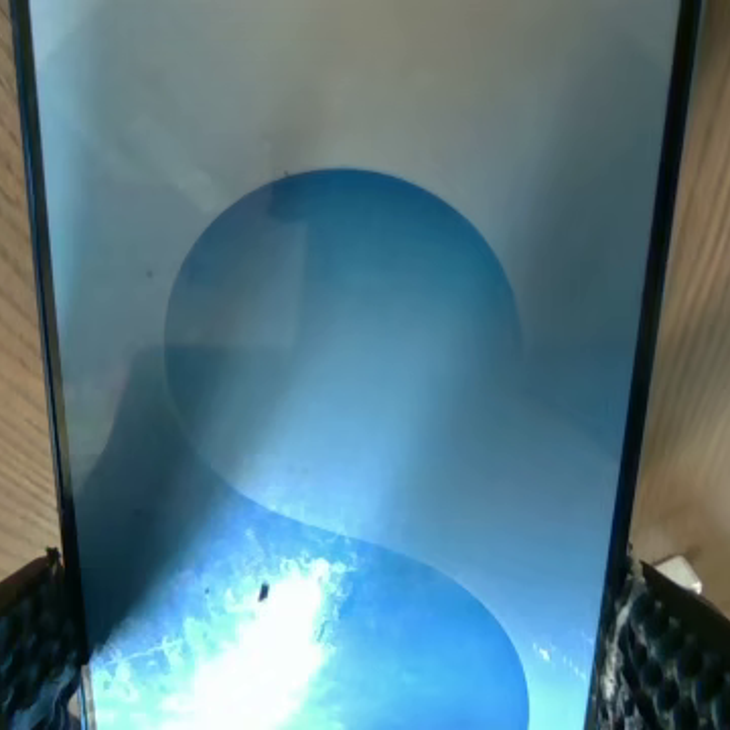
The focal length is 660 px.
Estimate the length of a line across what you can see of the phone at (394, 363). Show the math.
Physical span ≈ 7.4 cm
Opposite edges: (45, 363), (649, 363)
Span in pixels = 649 − 45 = 604 px
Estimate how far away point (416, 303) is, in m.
0.08
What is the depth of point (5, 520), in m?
0.18
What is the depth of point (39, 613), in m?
0.08
